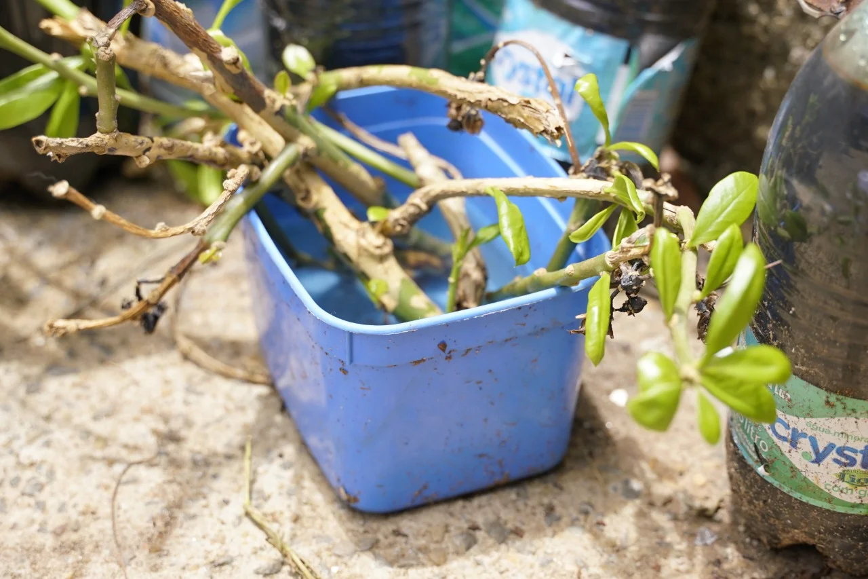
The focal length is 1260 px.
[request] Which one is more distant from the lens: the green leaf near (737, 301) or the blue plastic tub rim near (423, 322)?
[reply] blue plastic tub rim
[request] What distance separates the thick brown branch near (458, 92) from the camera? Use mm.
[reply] 613
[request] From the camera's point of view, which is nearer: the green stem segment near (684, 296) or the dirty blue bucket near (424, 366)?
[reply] green stem segment
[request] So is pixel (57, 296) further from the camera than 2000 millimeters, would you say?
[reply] No.
